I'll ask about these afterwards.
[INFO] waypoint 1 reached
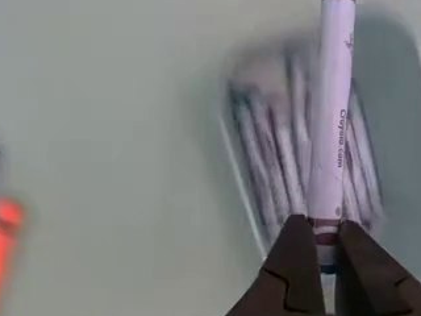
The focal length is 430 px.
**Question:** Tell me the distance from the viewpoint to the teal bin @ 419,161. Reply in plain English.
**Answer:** The estimated depth of the teal bin @ 419,161 from the camera is 0.239m.

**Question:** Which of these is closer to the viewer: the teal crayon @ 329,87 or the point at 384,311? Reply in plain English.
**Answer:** Out of the teal crayon @ 329,87 and the point at 384,311, closest to the camera is the point at 384,311.

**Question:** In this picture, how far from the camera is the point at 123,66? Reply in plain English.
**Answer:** By my estimate, the point at 123,66 is 0.225m from the camera.

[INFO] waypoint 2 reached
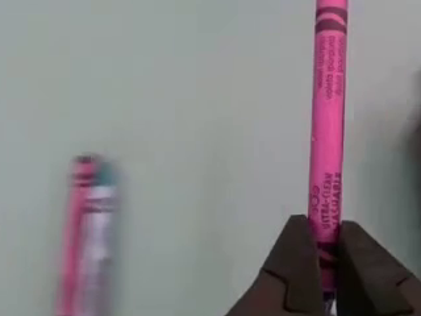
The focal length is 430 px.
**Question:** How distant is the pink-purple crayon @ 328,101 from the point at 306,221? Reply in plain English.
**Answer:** As the crow flies, the point at 306,221 to the pink-purple crayon @ 328,101 is 0.029m.

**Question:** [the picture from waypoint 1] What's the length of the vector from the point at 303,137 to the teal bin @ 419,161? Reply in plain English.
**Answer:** The teal bin @ 419,161 lies at a distance from the point at 303,137 of about 0.074m.

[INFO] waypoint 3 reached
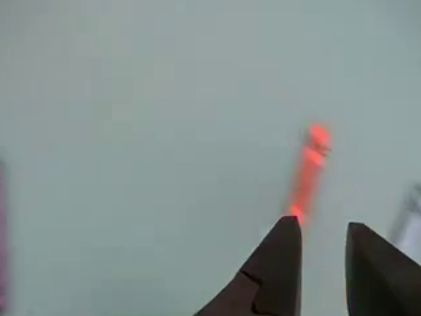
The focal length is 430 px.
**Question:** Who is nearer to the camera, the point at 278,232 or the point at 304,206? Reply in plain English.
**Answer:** Of the point at 278,232 and the point at 304,206, the shallower in depth is the point at 278,232.

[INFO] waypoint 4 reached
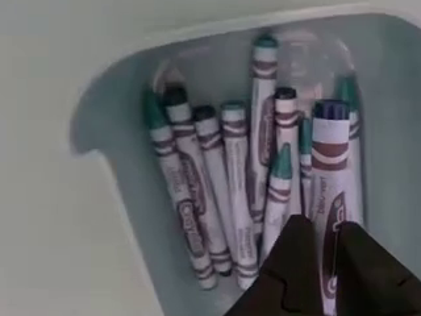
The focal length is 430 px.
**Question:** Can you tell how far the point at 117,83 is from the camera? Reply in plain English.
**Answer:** The camera's distance to the point at 117,83 comes out to 0.149m.

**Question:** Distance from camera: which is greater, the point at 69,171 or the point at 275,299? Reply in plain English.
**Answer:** Between the point at 275,299 and the point at 69,171, the one that lies farther from the camera is the point at 69,171.

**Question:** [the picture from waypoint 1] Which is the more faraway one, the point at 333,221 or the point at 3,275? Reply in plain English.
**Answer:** Of the point at 333,221 and the point at 3,275, the one sitting further away is the point at 3,275.

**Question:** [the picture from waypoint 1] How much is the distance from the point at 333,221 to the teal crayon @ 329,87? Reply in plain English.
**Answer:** Between the point at 333,221 and the teal crayon @ 329,87, the distance is 0.032m.

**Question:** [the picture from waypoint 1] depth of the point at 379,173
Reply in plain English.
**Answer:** The camera is separated from the point at 379,173 by 0.245m.

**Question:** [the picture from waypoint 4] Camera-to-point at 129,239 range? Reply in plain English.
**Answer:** The image puts the point at 129,239 at a depth of 0.170m.

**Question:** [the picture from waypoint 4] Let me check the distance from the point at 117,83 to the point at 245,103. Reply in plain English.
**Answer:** Between the point at 117,83 and the point at 245,103, the distance is 0.043m.

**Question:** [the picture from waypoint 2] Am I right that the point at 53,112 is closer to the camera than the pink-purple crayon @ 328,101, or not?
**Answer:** No.

